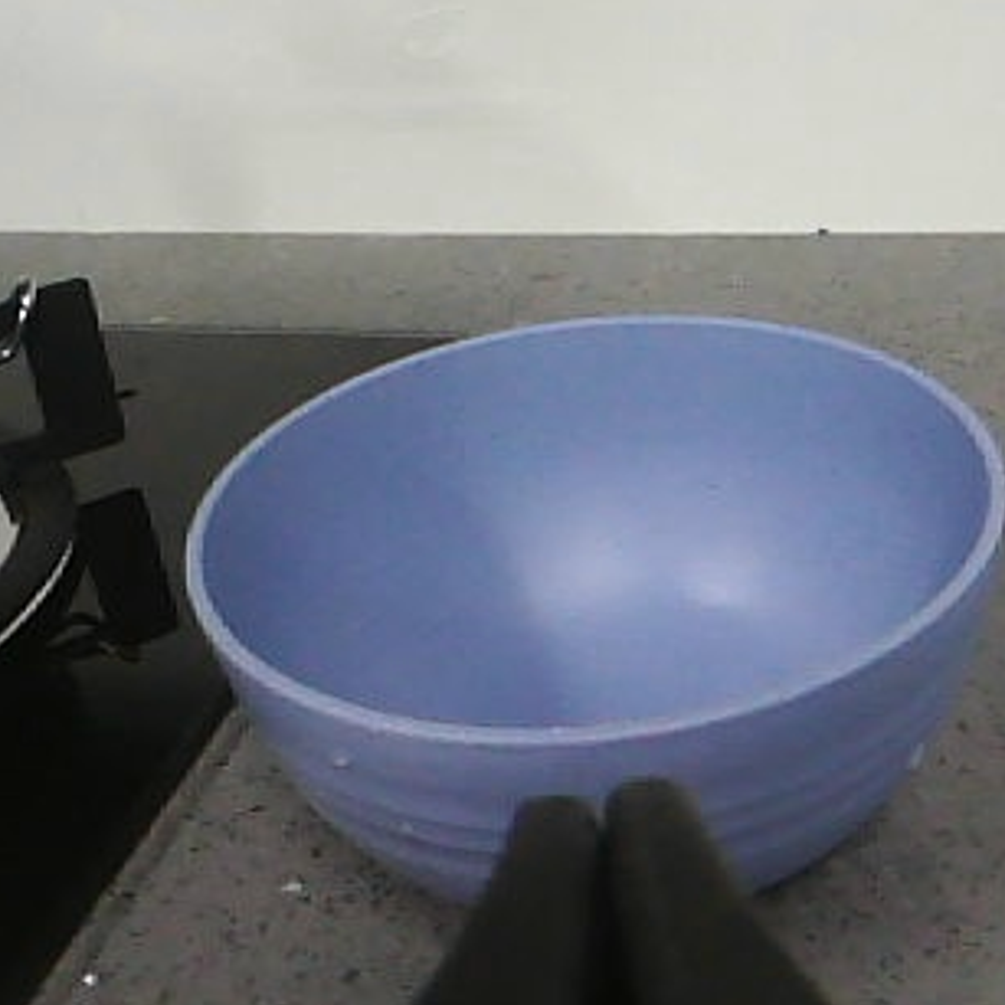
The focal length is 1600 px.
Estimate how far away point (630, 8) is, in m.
0.563
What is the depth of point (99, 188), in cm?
63.6
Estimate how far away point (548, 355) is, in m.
0.355
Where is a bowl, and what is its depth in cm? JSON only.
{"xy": [577, 558], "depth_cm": 36.3}
